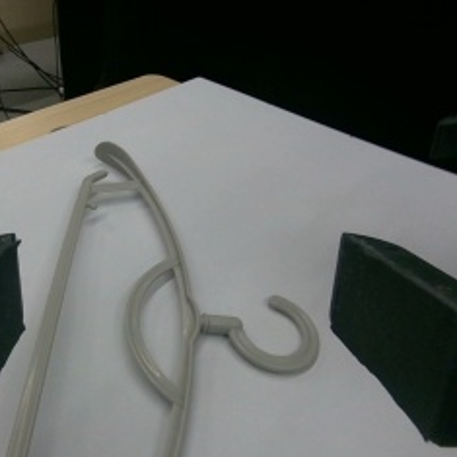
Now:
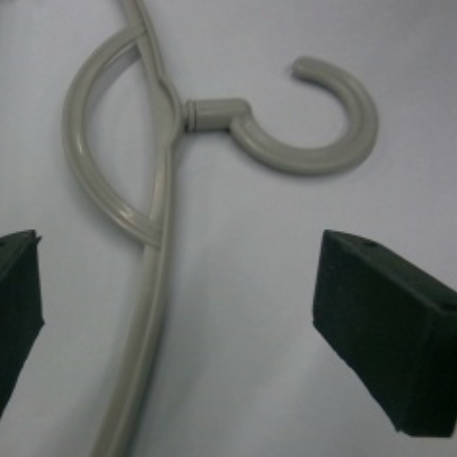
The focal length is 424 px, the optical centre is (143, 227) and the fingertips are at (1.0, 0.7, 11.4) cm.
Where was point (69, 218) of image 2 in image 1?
[122, 381]
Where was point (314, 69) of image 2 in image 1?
[281, 303]
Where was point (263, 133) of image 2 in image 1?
[249, 341]
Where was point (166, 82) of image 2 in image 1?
[190, 298]
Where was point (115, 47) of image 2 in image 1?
[160, 270]
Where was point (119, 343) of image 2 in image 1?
out of view
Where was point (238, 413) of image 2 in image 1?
out of view
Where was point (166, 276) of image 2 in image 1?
[185, 428]
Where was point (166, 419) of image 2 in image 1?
out of view
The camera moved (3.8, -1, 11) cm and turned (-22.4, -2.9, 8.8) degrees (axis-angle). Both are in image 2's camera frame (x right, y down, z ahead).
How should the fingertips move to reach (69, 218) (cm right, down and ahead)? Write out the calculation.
Same point in image 1: (122, 381)
Lens distortion: small
Corrected for the turn = (122, 381) rotated by (22.4, 2.9, -8.8) degrees = (154, 209)
Disparity in x = 154 − 69 = 85 px
Pixels from centre = 154 − 143 = 11 px
Depth = (focal length × move right − pixels from centre × move ahead) / disparity = (424 × 3.8 − 11 × 11) / 85 = (1611.2 − 121) / 85 = 1490.2 / 85 = 17.5 cm
Right of the camera = (x − centre x) × depth / focal length = (69 − 143) × 17.5 / 424 = -3.1 cm
Down from the camera = (y − centre y) × depth / focal length = (218 − 227) × 17.5 / 424 = -0.4 cm
Offset = (right, down, depth) − fingertips = (-3.1, -0.4, 17.5) − (1.0, 0.7, 11.4) = (-4.1, -1.1, 6.1) cm
Between the fingers? no
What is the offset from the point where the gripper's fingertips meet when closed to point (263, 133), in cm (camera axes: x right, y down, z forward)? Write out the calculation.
Same point in image 1: (249, 341)
Lens distortion: small
Corrected for the turn = (249, 341) rotated by (22.4, 2.9, -8.8) degrees = (273, 154)
Disparity in y = 154 − 133 = 21 px
Pixels from centre = 154 − 227 = -73 px
Depth = (focal length × move down − pixels from centre × move ahead) / disparity = (424 × (-1) − (-73) × 11) / 21 = (-424 − (-803)) / 21 = 379 / 21 = 18.0 cm
Right of the camera = (x − centre x) × depth / focal length = (263 − 143) × 18.0 / 424 = 5.1 cm
Down from the camera = (y − centre y) × depth / focal length = (133 − 227) × 18.0 / 424 = -4.0 cm
Offset = (right, down, depth) − fingertips = (5.1, -4.0, 18.0) − (1.0, 0.7, 11.4) = (4.1, -4.7, 6.6) cm
Between the fingers? no
